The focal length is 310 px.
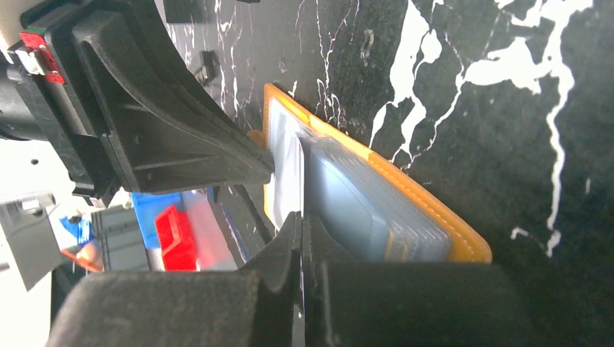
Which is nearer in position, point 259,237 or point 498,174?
point 498,174

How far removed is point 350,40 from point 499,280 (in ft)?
0.365

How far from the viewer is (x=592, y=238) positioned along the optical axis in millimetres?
69

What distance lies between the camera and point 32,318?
2225mm

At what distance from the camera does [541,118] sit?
72 millimetres

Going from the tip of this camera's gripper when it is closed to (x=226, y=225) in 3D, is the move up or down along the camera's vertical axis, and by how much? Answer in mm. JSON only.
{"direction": "down", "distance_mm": 44}

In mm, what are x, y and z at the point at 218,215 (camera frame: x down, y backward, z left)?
(54, -439, 125)

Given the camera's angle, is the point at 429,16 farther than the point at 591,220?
Yes

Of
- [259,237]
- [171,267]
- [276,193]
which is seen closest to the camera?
[276,193]

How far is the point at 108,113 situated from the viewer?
0.143 meters

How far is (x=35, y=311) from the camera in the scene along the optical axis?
2251 mm

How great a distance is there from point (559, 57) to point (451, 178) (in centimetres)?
4.1

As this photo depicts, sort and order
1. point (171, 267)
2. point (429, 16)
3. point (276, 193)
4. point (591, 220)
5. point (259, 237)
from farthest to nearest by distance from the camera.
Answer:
point (171, 267), point (259, 237), point (276, 193), point (429, 16), point (591, 220)

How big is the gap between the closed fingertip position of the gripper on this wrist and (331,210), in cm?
2.2

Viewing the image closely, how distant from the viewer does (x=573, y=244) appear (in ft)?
0.238

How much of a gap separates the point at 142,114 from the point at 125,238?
2.706m

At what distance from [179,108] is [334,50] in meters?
0.083

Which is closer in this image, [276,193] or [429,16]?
[429,16]

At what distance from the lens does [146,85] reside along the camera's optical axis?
0.468 ft

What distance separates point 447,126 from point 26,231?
1.102 meters

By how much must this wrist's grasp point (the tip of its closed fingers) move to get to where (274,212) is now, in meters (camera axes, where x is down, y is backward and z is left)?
(0.006, -0.067, 0.021)

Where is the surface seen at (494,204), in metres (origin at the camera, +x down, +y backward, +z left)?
(0.008, -0.087, -0.052)

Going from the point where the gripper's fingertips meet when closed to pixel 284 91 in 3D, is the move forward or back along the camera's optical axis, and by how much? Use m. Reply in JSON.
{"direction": "forward", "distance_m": 0.034}

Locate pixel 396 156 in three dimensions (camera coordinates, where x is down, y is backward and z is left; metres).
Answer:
(-0.007, -0.116, -0.033)

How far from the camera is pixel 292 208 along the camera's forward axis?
180 mm

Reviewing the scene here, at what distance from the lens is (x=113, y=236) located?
2.443 meters
